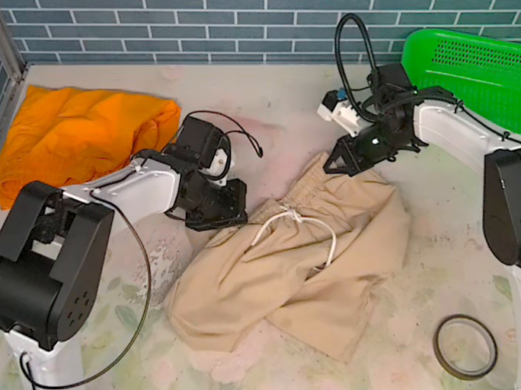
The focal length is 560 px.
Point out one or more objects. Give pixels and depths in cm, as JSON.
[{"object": "black tape ring", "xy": [440, 362], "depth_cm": 83.7}]
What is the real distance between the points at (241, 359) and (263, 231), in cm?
19.7
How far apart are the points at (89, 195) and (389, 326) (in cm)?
54.6
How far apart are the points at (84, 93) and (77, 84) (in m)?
0.088
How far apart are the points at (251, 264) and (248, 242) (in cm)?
4.4
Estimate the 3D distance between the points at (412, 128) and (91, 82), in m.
0.736
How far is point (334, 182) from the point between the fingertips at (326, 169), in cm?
3.2
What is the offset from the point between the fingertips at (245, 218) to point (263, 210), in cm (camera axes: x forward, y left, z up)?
-0.1, -3.2, 1.5
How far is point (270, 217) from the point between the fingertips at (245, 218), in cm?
5.2
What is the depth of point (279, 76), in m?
1.241
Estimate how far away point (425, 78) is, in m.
1.222
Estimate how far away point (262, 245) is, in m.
0.900
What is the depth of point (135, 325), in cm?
88.2
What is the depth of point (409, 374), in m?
0.833
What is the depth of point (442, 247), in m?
0.968
